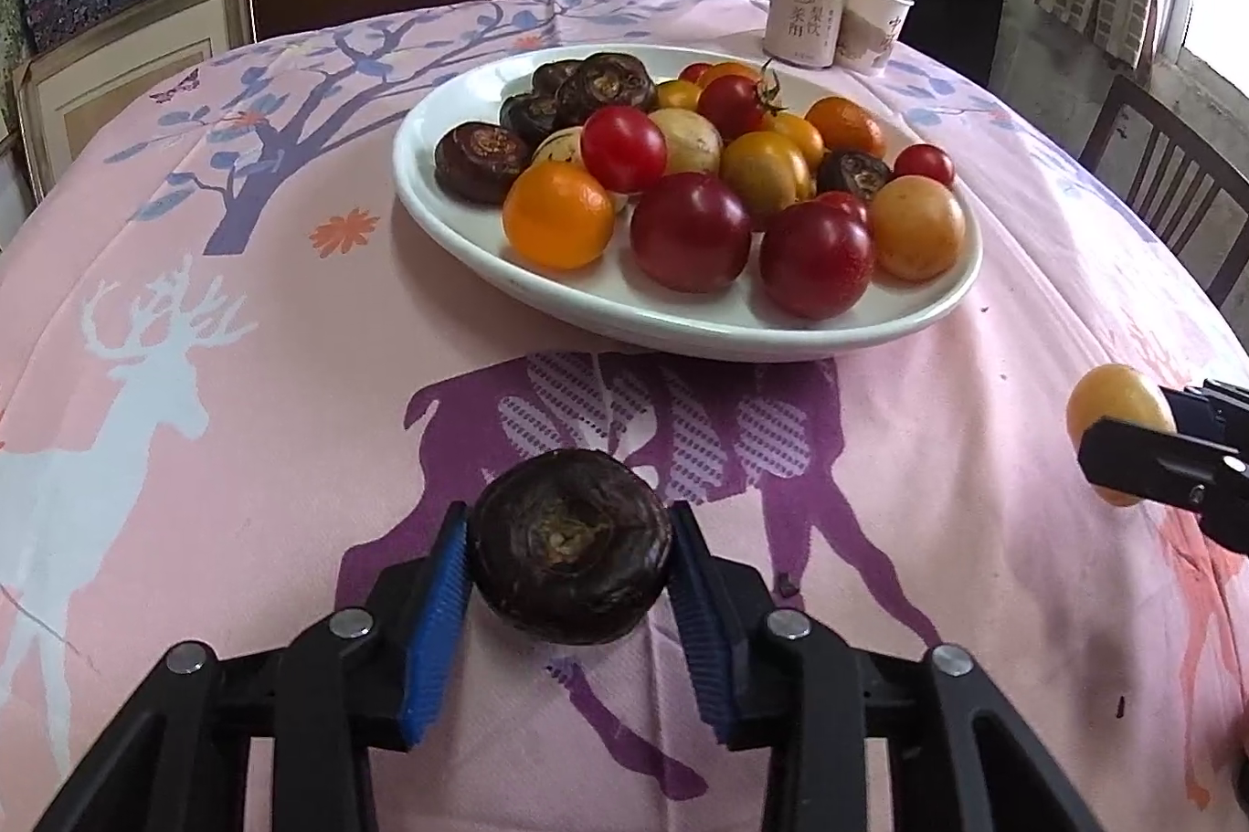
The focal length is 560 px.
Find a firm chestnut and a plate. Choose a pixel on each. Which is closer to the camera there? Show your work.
Firm chestnut: at (569, 557), depth ≈ 10.4 cm
Plate: at (668, 327), depth ≈ 13.9 cm
Depths: 10.4 < 13.9
Answer: firm chestnut
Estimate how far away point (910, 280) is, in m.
0.189
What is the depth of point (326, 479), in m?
0.149
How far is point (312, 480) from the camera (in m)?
0.149
